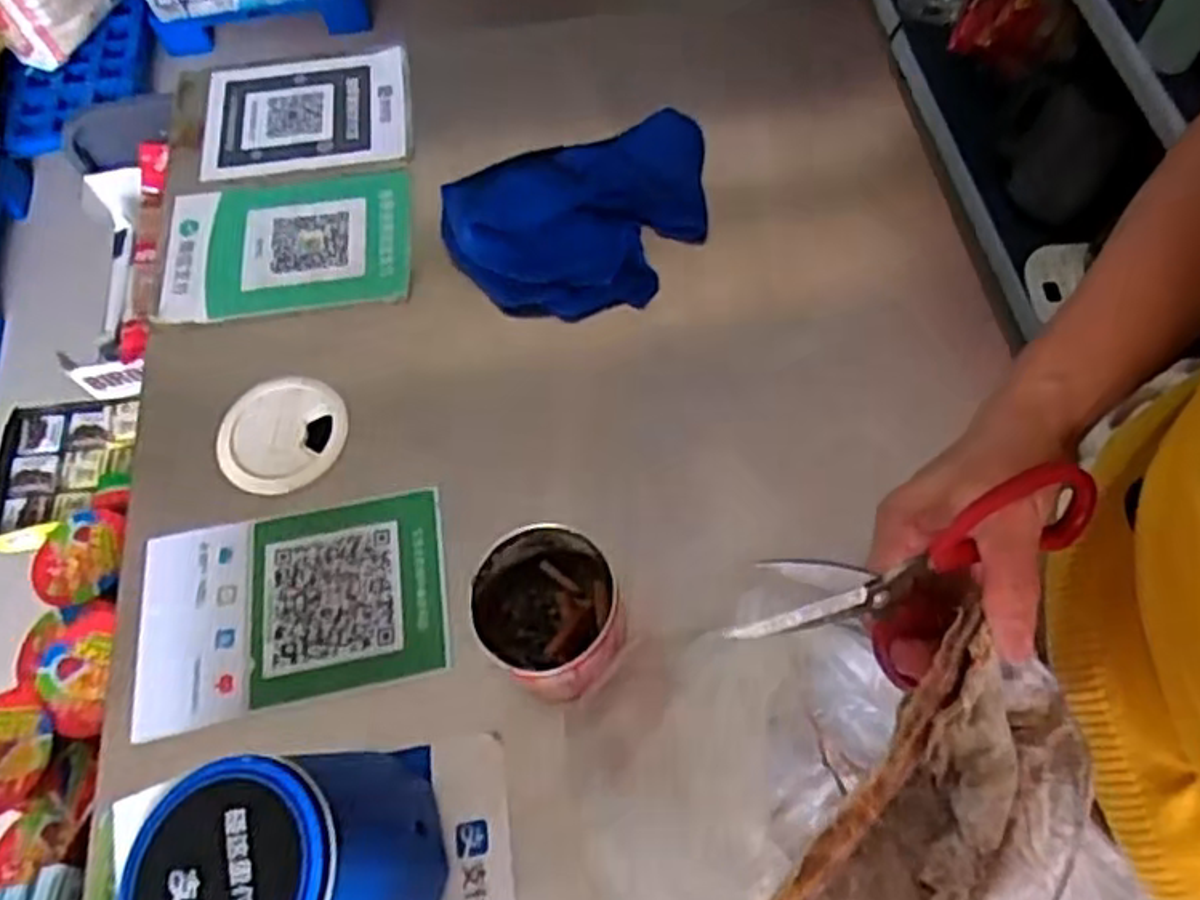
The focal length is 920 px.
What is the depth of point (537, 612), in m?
0.40
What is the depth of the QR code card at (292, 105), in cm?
63.5
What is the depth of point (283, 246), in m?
0.57
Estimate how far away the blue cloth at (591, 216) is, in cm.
57.4
